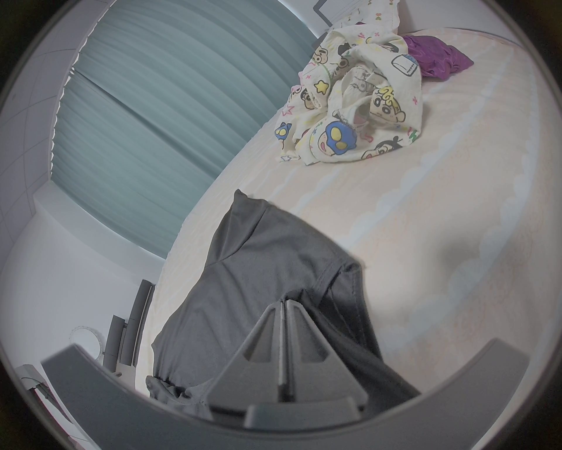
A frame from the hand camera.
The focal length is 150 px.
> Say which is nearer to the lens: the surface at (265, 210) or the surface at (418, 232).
the surface at (418, 232)
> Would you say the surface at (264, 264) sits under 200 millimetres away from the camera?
yep
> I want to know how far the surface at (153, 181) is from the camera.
1320 millimetres
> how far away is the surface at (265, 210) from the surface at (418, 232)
171 millimetres
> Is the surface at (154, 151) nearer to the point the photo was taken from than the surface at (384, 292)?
nope
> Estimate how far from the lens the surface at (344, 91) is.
134 millimetres
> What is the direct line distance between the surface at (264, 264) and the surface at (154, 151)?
1752 millimetres
